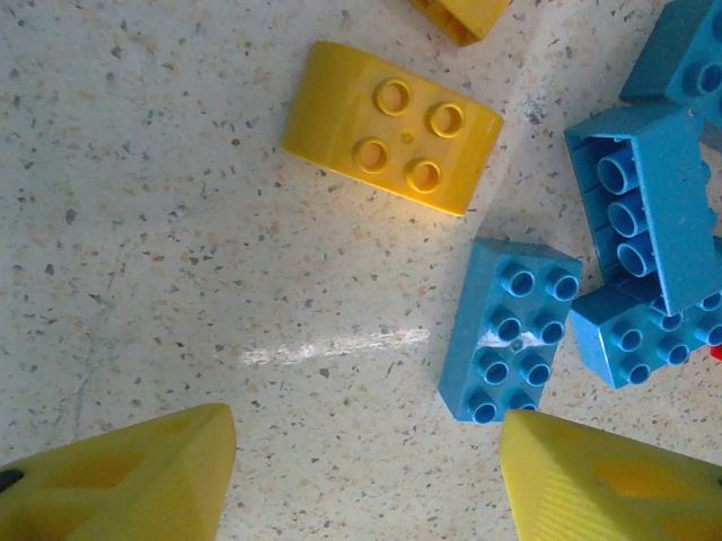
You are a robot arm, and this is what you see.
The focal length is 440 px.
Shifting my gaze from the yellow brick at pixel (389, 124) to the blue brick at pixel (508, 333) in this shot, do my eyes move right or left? right
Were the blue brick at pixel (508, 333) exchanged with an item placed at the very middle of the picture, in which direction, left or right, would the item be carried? right
